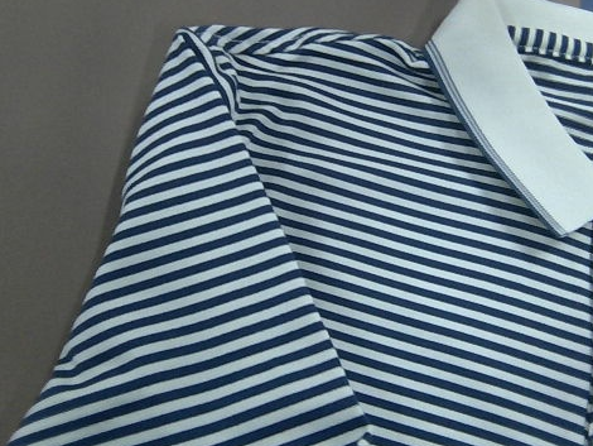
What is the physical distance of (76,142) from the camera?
236 mm

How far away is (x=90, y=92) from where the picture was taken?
0.242 m

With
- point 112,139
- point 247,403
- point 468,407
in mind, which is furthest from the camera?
point 112,139

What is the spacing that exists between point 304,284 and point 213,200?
4.7 centimetres

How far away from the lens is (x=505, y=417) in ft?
0.711

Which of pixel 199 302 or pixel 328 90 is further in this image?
pixel 328 90

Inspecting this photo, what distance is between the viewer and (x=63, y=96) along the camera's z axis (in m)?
0.241

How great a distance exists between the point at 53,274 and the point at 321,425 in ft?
0.365

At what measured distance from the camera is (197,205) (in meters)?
0.219

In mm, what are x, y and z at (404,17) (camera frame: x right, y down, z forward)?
(50, -96, 270)

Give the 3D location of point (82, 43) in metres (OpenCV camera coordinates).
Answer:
(-0.091, -0.077, 0.249)

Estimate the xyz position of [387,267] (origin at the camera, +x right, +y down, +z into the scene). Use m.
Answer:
(0.036, 0.017, 0.229)

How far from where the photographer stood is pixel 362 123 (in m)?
0.248

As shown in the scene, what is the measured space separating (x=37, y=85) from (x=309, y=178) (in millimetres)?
119

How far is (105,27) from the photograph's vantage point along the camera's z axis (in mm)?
252

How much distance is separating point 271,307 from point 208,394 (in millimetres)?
35

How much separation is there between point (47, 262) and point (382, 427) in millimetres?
137

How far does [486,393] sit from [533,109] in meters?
0.121

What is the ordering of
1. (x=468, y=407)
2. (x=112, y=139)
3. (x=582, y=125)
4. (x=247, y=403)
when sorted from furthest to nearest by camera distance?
(x=582, y=125)
(x=112, y=139)
(x=468, y=407)
(x=247, y=403)

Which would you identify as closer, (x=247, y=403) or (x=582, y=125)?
(x=247, y=403)

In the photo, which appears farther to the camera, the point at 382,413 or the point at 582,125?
the point at 582,125

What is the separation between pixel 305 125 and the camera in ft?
0.798

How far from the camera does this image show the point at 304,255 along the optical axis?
0.227 meters
